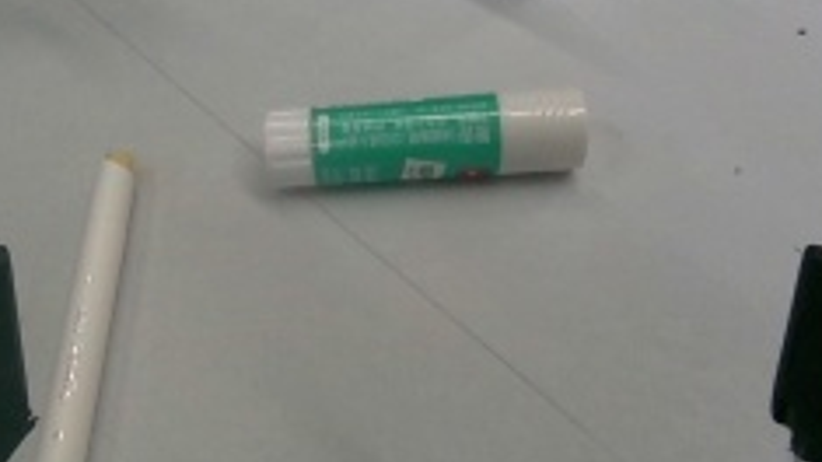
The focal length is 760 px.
How broad is the glue stick?
Approximately 0.024 metres
The glue stick: how long?
Approximately 0.095 metres
In this picture, how far from the camera is the glue stick?
Approximately 0.224 metres
